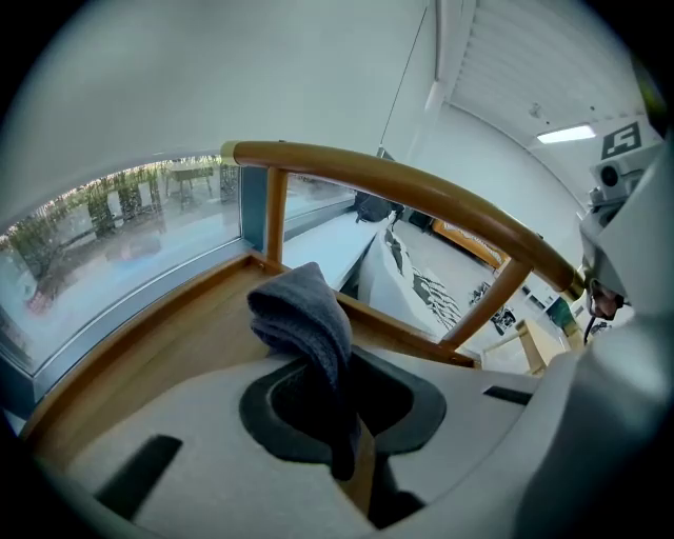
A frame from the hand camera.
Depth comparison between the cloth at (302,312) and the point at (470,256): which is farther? the point at (470,256)
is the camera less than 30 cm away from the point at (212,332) yes
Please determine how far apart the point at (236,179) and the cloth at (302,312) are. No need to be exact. 56 cm
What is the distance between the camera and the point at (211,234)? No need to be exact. 46 cm
